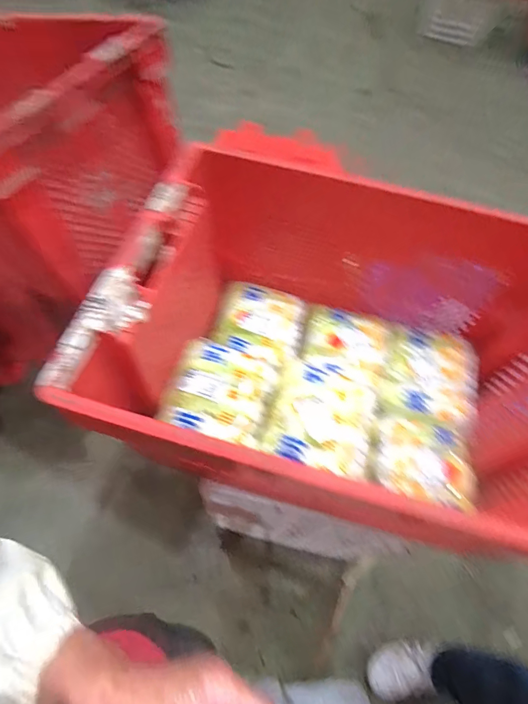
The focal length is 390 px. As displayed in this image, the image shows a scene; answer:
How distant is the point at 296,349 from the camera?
72.0 centimetres

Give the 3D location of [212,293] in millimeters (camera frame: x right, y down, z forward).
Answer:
(-93, -104, 697)

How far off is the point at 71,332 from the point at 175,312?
0.570ft

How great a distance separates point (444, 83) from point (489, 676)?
80.76 inches

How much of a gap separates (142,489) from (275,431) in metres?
0.80

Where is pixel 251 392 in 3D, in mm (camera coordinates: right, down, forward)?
(-19, 59, 567)

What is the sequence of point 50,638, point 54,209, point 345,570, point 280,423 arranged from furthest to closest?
1. point 345,570
2. point 54,209
3. point 280,423
4. point 50,638

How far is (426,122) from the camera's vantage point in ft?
5.76

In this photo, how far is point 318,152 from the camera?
4.094 ft

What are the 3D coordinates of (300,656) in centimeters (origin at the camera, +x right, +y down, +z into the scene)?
(9.5, 78.1, 100.6)

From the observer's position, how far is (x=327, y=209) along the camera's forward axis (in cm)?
62.6

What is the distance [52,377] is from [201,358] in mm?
231

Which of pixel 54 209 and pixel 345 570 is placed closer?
pixel 54 209

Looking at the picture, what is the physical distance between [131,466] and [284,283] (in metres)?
0.78

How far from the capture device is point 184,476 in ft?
3.90

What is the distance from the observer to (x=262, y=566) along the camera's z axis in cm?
110.7

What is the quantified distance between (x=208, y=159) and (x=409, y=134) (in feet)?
5.40

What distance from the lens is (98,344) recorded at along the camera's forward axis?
1.369ft

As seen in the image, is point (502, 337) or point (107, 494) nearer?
point (502, 337)

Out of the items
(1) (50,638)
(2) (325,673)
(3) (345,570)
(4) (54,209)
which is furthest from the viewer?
(3) (345,570)

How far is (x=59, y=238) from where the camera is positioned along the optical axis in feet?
2.10

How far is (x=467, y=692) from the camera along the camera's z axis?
2.320 ft

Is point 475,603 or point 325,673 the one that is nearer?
point 325,673
